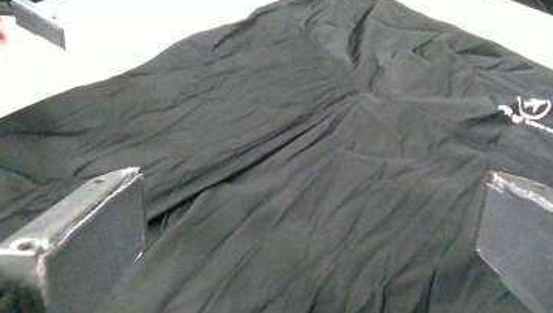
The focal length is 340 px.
Operator: The spot at pixel (206, 284) is how far from the camera (cm)?
Robot: 19.2 cm
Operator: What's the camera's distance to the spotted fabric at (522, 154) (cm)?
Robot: I'd need a view that shows the spotted fabric, and this one doesn't.
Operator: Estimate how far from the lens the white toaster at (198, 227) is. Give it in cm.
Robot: I can't see the white toaster here.
Operator: Give a pixel on the logo, and its distance along the optical axis in cm.
Robot: (528, 112), 25.1 cm
Operator: Taking depth into account, what's the distance between the spot at pixel (143, 62) and the fabric at (296, 146) (cm)?
Robot: 19.5 cm
